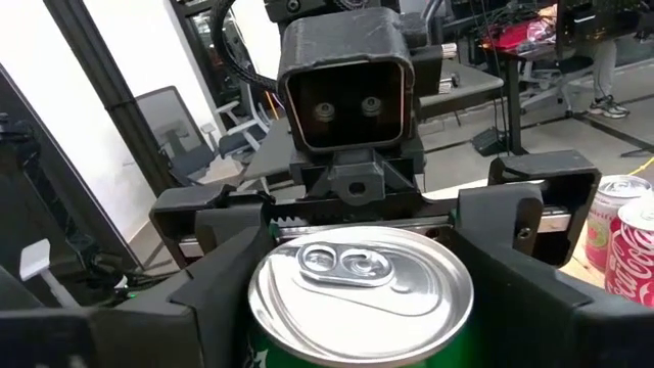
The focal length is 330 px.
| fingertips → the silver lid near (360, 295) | 3.3 cm |
